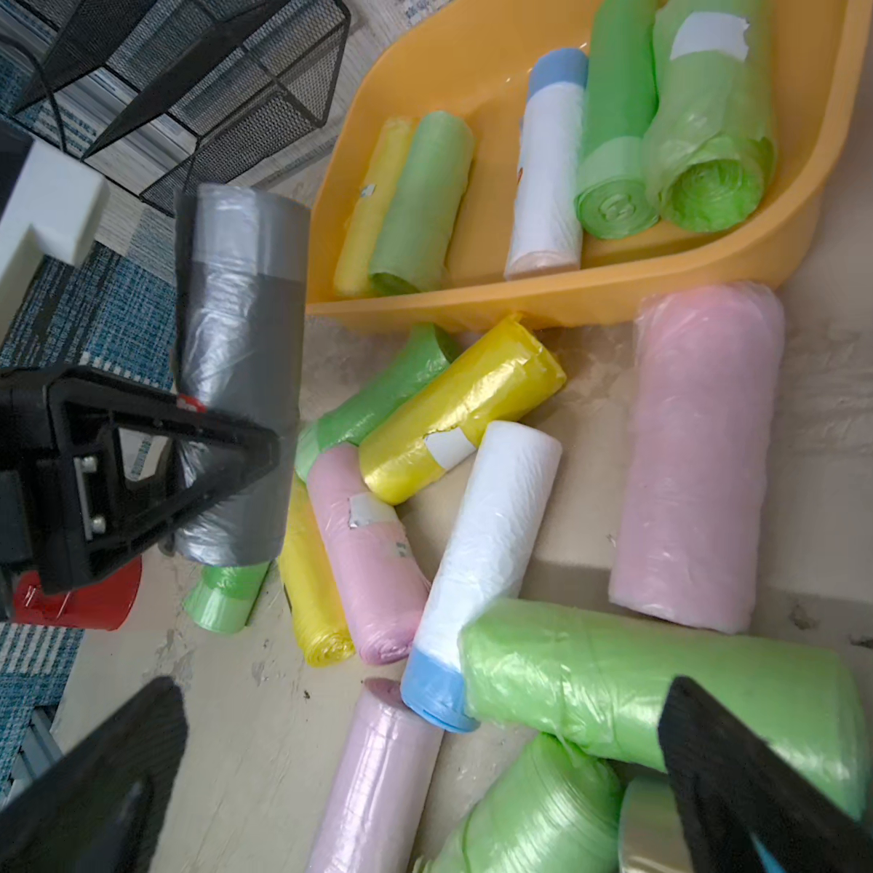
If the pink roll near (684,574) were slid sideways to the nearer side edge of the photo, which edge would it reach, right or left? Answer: Right
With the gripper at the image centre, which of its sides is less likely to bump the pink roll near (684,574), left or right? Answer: Left
